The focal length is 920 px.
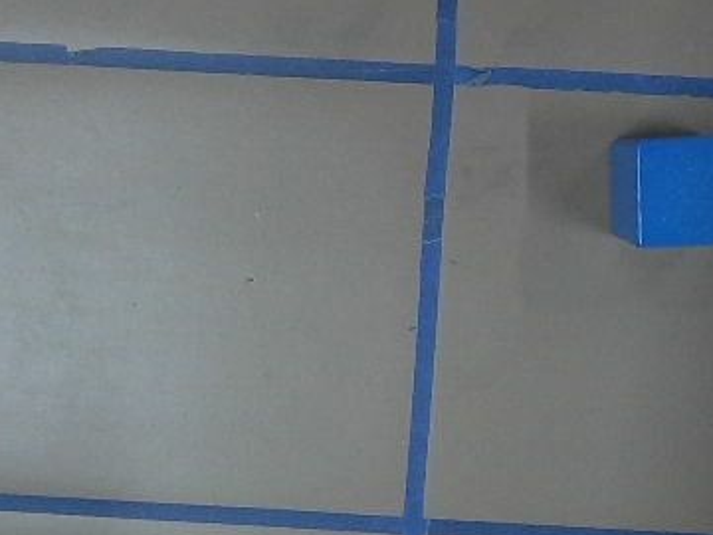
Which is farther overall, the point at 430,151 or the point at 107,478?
the point at 107,478

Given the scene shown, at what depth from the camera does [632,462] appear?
0.485 metres

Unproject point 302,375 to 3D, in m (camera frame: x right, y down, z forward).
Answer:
(-0.029, 0.057, 0.482)

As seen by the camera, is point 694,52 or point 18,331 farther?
point 18,331

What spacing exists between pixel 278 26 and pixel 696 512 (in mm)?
334

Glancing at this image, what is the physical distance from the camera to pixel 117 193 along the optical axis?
18.52 inches

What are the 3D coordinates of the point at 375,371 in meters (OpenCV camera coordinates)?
(0.010, 0.054, 0.481)

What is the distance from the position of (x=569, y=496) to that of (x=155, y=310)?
240 mm

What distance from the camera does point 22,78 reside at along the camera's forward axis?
46.4 centimetres

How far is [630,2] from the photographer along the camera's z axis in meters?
0.450

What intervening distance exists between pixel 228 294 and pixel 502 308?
5.57 inches

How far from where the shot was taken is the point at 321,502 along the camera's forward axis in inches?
19.39

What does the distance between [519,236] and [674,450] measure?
0.141 metres

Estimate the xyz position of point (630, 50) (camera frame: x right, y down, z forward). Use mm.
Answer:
(136, -107, 453)

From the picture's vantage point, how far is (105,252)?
0.475m

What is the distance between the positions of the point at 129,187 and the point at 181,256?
4.4 centimetres

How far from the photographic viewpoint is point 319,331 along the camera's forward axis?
0.478 m

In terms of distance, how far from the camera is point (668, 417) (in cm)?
48.1

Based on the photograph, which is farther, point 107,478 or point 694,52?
point 107,478

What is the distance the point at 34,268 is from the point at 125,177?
2.68 inches

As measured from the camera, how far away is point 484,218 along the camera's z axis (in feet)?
1.533
